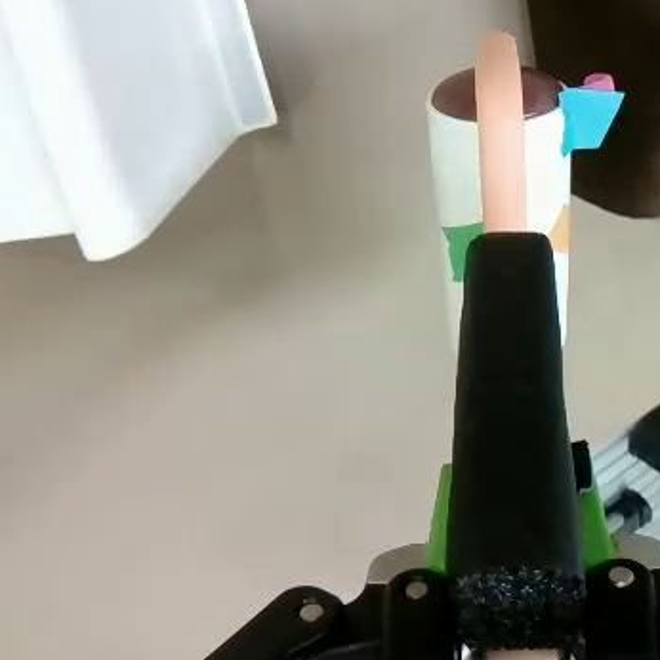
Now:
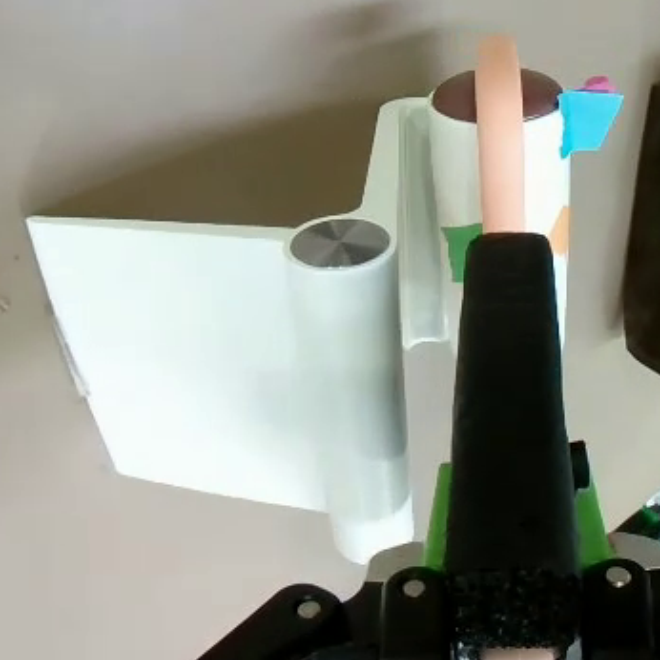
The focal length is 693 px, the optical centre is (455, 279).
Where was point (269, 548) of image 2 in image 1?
[147, 358]
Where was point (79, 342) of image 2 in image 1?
out of view
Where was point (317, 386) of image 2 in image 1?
[12, 52]
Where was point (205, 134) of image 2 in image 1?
out of view
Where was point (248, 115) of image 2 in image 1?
out of view
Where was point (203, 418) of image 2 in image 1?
out of view
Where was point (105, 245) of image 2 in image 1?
out of view
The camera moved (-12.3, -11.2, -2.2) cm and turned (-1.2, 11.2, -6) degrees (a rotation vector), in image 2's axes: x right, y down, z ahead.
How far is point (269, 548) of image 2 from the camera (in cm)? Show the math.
Same point in image 1: (147, 358)
Lens distortion: too large to triangulate
Estimated depth ≈ 30.0 cm
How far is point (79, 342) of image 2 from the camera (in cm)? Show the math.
Same point in image 1: out of view, so can't triangulate
Estimated depth ≈ 19.1 cm
